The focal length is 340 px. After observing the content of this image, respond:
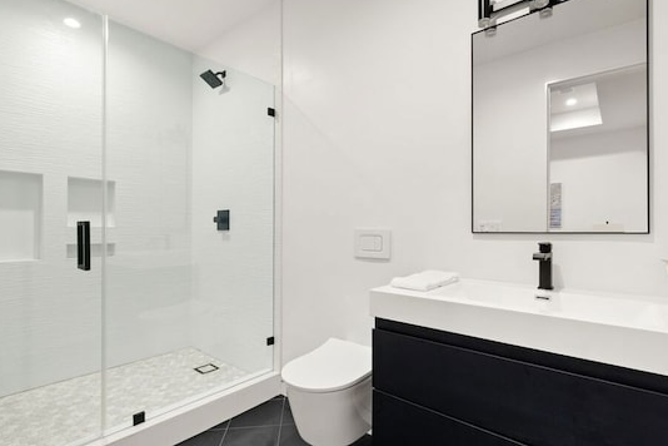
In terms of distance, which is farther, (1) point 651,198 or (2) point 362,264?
(2) point 362,264

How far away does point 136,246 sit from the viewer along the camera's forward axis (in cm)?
207

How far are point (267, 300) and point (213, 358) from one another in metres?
0.54

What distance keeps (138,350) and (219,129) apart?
151cm

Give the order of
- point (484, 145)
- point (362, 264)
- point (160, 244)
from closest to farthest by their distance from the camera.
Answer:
point (484, 145) < point (362, 264) < point (160, 244)

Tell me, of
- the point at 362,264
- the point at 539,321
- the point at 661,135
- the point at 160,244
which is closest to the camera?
the point at 539,321

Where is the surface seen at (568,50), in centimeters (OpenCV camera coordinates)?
(89, -65, 128)

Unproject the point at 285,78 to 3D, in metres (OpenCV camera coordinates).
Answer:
(-0.31, -0.94, 2.31)

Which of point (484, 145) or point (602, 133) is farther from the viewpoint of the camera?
point (484, 145)

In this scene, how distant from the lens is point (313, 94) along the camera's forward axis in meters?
2.12

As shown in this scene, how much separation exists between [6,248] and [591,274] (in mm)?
2655

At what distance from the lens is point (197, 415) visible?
1.83 metres

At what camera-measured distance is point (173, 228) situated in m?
2.29

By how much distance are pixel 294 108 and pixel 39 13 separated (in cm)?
135

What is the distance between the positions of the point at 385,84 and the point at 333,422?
1.58m

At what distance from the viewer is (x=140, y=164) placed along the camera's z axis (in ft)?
7.00

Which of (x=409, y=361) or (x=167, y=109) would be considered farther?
(x=167, y=109)

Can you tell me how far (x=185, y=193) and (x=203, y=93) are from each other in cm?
73

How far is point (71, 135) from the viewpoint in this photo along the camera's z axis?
1941 millimetres

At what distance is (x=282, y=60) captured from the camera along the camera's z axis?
7.67 ft

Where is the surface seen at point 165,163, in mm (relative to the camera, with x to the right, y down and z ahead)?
(-1085, -382, 2313)

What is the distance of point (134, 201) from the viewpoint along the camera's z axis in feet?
6.78

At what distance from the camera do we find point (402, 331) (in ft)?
4.01
